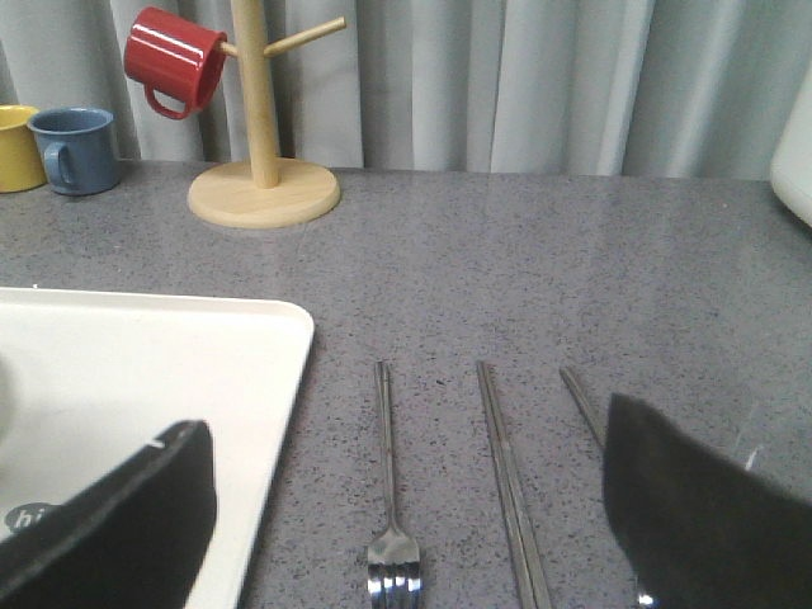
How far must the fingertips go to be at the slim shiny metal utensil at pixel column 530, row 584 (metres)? ~0.208 metres
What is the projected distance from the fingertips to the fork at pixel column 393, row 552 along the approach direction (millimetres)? ~137 millimetres
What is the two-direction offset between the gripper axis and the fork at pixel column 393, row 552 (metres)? 0.008 metres to the left; 0.150 metres down
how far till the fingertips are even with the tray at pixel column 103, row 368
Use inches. ~10.2 inches
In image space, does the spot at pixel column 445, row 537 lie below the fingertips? yes
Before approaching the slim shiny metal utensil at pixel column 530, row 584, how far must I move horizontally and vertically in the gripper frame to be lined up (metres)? 0.055 metres to the right; 0.157 metres down
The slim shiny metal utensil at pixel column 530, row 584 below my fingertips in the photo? yes
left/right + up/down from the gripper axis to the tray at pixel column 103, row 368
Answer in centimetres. 19.5 centimetres to the left; 11.7 centimetres down
